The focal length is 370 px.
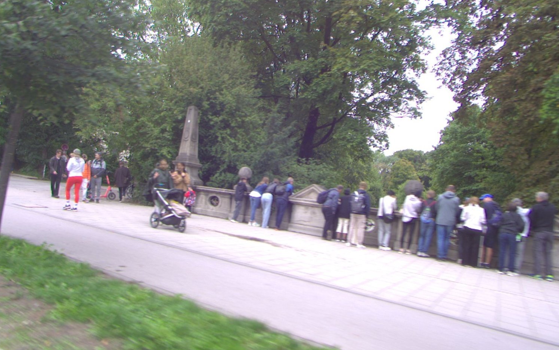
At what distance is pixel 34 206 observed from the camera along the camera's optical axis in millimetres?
10804

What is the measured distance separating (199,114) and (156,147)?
2232mm

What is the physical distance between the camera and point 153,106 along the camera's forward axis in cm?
1577

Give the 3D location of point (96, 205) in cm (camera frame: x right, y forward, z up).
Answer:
(-684, 1364, -108)

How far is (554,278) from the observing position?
26.8ft

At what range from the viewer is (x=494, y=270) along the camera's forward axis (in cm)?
856

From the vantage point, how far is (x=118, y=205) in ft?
46.8

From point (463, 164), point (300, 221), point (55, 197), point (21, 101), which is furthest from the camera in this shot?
point (463, 164)

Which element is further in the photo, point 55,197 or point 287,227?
point 55,197

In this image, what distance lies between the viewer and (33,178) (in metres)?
24.7

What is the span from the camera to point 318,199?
10907 millimetres

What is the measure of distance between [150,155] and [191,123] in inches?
107

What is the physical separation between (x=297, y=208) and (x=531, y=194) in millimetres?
9569

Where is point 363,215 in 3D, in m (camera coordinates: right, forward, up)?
(2.25, 9.87, -1.04)

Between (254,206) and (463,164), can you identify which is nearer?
(254,206)

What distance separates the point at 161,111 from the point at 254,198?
6.53 m

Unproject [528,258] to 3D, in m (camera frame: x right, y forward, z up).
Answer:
(5.85, 8.61, -1.90)

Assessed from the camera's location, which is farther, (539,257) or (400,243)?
(400,243)

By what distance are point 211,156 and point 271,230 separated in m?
5.25

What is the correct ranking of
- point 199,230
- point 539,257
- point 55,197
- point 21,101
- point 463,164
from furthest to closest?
point 463,164 → point 55,197 → point 199,230 → point 539,257 → point 21,101

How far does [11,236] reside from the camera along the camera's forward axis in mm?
6204

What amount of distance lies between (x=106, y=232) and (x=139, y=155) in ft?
27.8

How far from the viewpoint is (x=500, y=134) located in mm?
15929
